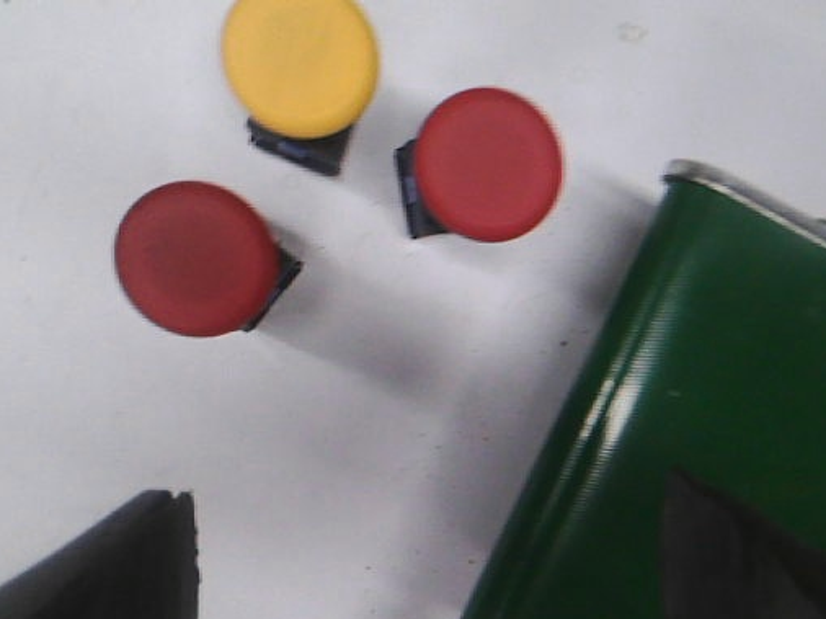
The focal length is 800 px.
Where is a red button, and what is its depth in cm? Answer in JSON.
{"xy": [195, 253], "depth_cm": 19.5}
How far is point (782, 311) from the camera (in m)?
0.216
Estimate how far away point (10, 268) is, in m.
0.262
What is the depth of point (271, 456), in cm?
27.6
